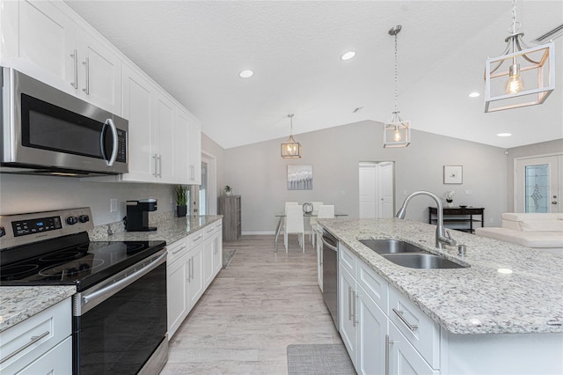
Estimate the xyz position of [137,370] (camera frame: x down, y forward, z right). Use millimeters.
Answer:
(1020, 1369, -804)

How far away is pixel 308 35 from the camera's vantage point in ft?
7.39

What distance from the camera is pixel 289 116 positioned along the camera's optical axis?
483 centimetres

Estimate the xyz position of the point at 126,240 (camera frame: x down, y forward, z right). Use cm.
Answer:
(39, 180, -114)

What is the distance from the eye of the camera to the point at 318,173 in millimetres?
6594

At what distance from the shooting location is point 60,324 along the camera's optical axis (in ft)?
3.06

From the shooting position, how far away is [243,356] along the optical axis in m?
1.83

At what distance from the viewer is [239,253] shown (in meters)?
4.64

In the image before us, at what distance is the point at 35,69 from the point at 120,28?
0.80 m

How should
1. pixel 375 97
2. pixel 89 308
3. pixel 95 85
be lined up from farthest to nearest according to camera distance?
pixel 375 97
pixel 95 85
pixel 89 308

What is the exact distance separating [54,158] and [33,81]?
1.13 ft

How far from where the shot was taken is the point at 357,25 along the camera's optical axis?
2291 millimetres

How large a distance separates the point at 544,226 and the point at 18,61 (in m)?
6.22

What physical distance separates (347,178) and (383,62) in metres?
3.73

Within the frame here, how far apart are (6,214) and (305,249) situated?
4.29m

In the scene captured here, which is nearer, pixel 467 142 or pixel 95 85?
pixel 95 85

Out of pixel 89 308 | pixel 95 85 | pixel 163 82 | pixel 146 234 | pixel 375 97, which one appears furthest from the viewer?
pixel 375 97

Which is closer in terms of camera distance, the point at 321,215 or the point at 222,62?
the point at 222,62

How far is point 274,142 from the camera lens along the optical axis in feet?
21.6

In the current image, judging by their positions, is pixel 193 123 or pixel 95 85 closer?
pixel 95 85

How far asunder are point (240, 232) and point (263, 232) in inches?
24.7

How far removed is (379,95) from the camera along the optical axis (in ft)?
14.9

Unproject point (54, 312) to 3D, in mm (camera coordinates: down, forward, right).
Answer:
(466, 910, -842)
